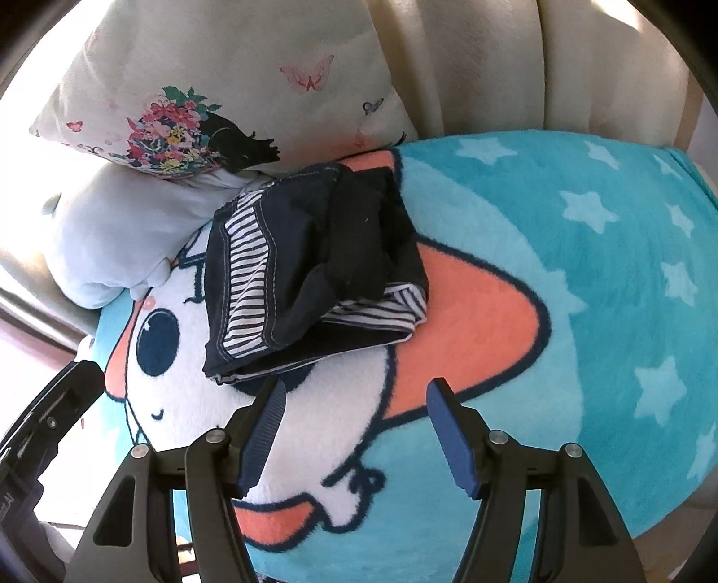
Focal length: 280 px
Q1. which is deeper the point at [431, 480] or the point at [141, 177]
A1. The point at [141, 177]

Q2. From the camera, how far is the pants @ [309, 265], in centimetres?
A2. About 16.3 centimetres

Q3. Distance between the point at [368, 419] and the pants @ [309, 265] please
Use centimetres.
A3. About 10.3 centimetres

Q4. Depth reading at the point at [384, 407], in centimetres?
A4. About 16.5 centimetres

